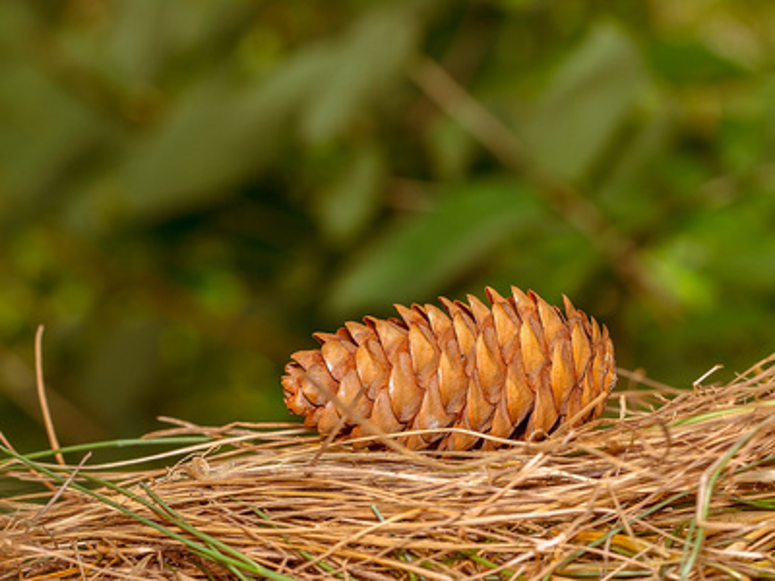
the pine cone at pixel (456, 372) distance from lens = 0.33m
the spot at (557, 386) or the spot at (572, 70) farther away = the spot at (572, 70)
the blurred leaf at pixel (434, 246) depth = 0.54m
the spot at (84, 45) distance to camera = 0.71m
